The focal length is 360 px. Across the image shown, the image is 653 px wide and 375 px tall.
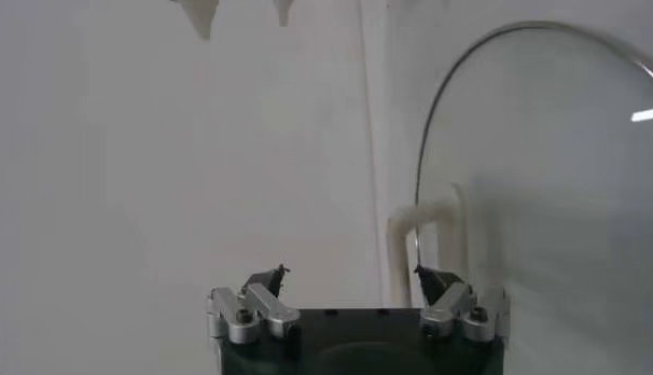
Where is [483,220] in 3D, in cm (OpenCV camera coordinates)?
(10.9, 2.3, 24.4)

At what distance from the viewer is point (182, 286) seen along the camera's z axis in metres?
0.566

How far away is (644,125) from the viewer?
12.5 centimetres

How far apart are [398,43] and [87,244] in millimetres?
531

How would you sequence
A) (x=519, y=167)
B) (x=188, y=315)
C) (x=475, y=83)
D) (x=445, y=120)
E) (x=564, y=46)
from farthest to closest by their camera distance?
1. (x=188, y=315)
2. (x=445, y=120)
3. (x=475, y=83)
4. (x=519, y=167)
5. (x=564, y=46)

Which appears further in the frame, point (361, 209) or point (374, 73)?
point (361, 209)

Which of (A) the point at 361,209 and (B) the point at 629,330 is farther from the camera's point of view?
(A) the point at 361,209

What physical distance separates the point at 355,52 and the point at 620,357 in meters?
0.536

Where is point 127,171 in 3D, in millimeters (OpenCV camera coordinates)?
(-306, -24, 548)

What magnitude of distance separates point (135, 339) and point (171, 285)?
0.104 metres

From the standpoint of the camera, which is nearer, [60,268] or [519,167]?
[519,167]

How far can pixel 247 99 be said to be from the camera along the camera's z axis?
0.566 meters

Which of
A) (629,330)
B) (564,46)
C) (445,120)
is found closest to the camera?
(629,330)

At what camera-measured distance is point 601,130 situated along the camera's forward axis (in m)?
0.143

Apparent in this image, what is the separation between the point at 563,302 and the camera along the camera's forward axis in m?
0.170

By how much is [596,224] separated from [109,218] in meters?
0.602

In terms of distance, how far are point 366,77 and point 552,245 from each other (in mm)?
422

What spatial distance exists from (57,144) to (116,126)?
0.291ft

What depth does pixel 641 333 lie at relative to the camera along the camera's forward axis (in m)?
0.131

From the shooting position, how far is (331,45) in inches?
22.95

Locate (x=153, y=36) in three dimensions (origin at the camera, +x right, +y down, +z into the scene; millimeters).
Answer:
(-263, -230, 543)

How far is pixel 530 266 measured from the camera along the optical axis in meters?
0.194

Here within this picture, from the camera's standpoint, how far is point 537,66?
0.180 m
